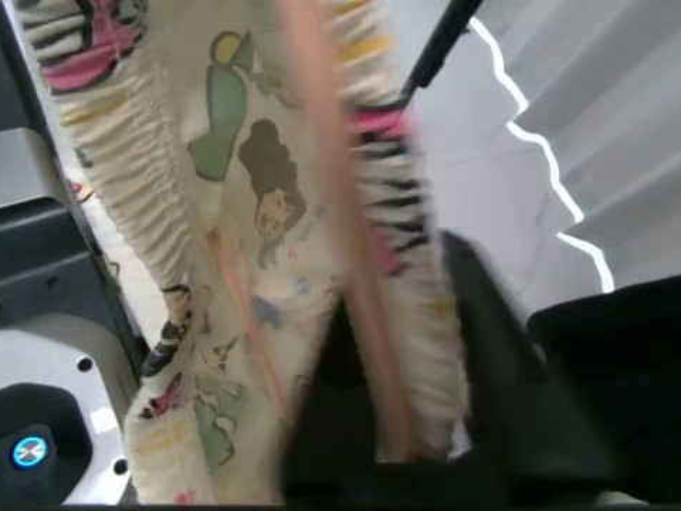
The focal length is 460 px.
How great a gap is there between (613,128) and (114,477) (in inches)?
57.31

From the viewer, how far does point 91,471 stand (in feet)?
0.846

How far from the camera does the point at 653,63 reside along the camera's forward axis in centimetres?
112.8

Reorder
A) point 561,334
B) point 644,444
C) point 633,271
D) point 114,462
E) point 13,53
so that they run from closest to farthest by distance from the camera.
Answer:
point 114,462, point 13,53, point 644,444, point 561,334, point 633,271

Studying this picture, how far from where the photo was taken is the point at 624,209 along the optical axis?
1.262 meters

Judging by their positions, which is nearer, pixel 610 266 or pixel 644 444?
pixel 644 444

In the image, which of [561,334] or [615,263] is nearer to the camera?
[561,334]

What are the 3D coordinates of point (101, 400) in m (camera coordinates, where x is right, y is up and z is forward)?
(-0.135, -0.083, 0.271)

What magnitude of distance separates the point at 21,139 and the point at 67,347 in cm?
13.0

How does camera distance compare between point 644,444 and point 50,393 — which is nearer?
point 50,393

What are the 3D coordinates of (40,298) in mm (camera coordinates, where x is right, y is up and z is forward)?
(-183, -26, 293)

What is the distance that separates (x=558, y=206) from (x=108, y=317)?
1.469 m

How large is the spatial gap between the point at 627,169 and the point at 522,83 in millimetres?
481

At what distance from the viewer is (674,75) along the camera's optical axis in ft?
3.549

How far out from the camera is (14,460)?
26.8cm

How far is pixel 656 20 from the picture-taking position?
1.090 m

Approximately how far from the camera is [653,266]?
1.243m

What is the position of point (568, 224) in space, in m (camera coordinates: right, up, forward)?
(0.744, 0.101, 1.446)

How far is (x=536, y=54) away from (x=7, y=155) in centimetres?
155.5

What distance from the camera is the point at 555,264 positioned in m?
1.383

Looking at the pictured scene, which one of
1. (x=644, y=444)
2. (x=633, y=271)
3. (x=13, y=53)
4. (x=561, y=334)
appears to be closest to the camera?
(x=13, y=53)

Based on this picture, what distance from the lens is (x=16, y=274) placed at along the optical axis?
29.4cm

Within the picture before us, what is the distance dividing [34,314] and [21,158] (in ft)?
0.309
